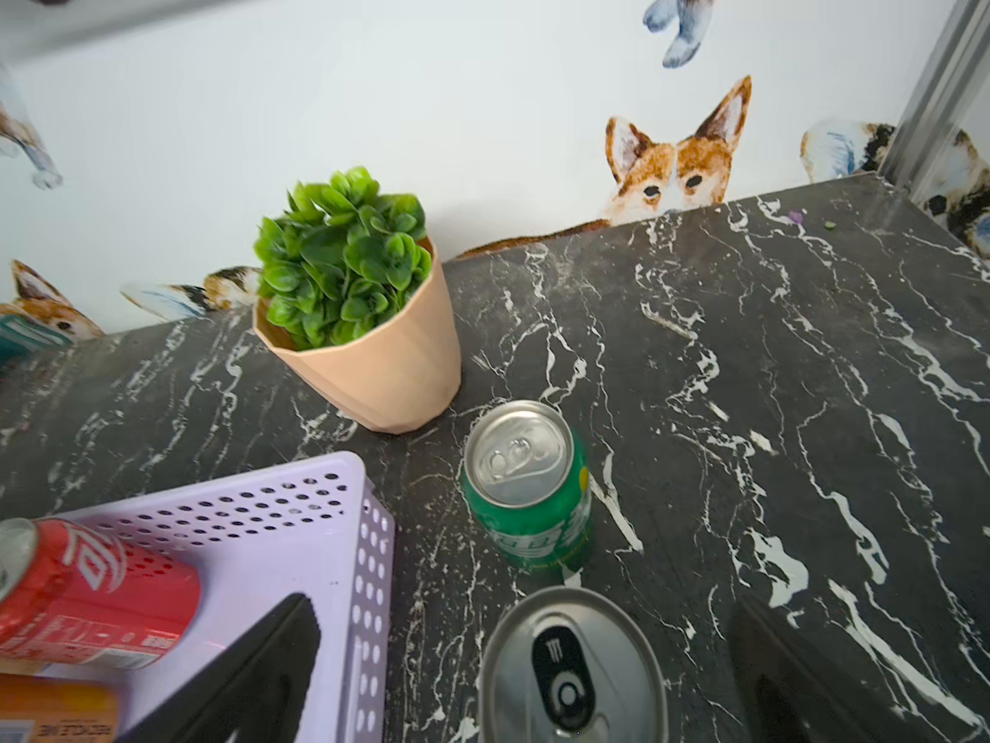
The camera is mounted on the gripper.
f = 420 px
1. For the fingers to point straight at the potted plant, how much horizontal and vertical travel is needed (centimetres)? Round it.
left 11 centimeters, up 0 centimeters
2. what's the forward distance to the potted plant from the fingertips along the tool axis
(in centimetres) Round it.
~20 centimeters
3. Robot, is the green-and-gold can located at column 525, row 473 under 20 centimeters from your finger tips? (yes/no)
yes
4. Estimate the straight-line distance from the gripper tips to the red can located at column 55, row 594. (in centimetres) Round it.
~29 centimeters
